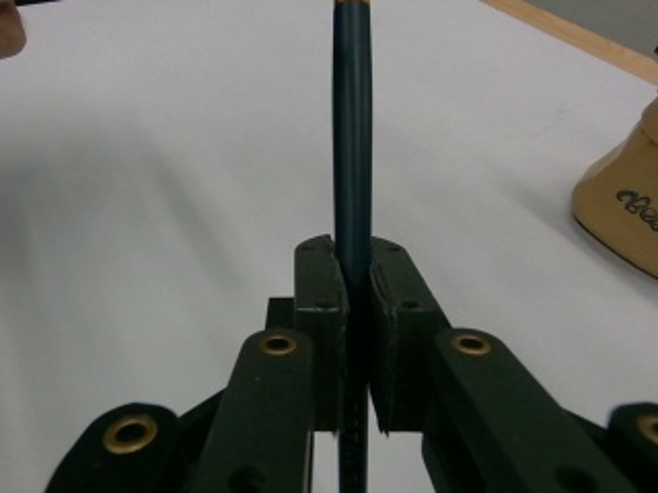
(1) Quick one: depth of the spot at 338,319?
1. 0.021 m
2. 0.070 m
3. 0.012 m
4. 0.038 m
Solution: 2
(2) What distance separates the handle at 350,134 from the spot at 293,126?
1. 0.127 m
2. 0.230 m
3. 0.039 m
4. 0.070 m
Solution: 2
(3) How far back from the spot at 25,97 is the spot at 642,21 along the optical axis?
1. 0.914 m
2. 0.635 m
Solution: 1
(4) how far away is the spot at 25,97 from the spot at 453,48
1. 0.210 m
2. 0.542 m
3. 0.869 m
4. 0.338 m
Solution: 4
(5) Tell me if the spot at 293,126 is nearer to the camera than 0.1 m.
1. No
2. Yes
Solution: 1
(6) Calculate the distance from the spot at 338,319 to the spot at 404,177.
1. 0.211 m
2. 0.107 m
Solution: 1
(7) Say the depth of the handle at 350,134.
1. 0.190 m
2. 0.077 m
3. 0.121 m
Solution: 2
